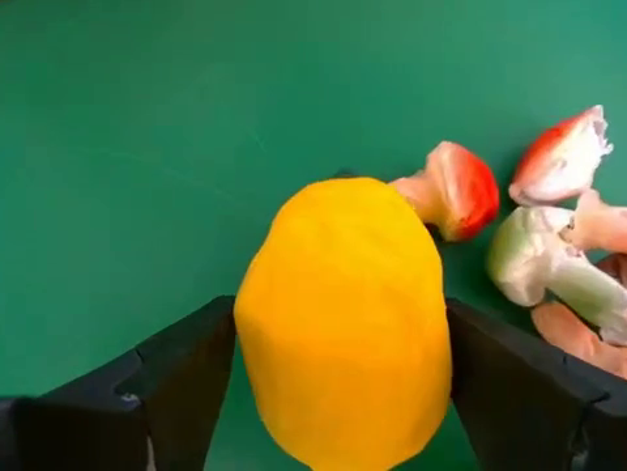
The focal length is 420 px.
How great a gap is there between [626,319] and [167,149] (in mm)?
135

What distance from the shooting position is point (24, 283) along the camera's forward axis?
0.12 m

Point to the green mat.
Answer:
[77,196]

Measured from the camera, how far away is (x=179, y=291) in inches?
4.95

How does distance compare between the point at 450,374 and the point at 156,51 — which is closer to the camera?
the point at 450,374

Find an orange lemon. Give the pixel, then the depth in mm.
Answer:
(344,329), 82 mm

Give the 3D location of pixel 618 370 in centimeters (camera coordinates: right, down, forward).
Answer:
(7.7, 3.4, 10.7)

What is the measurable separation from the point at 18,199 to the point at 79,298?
37 millimetres

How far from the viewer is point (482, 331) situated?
0.09 metres

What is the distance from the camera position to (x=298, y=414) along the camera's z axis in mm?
87

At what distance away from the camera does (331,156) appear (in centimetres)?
13.5

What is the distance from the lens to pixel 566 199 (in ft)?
0.41

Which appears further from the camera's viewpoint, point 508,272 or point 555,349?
point 508,272

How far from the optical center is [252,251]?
0.13 m

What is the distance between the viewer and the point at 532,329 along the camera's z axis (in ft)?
0.42

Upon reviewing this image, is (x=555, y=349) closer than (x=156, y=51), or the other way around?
(x=555, y=349)

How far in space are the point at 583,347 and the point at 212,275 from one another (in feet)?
0.34

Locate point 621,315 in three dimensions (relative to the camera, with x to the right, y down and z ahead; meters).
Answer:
(0.076, 0.020, 0.105)

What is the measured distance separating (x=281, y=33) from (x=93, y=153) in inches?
2.84
